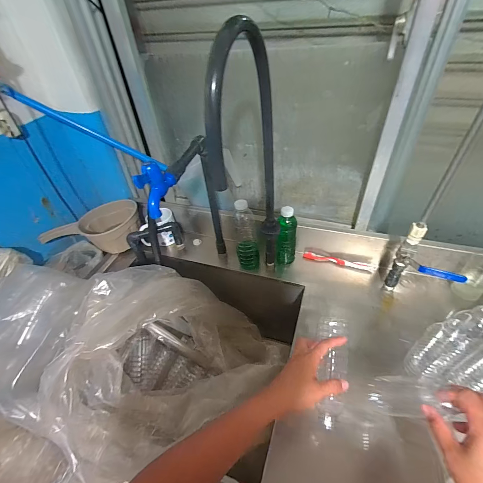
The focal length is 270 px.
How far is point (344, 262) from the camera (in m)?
0.748
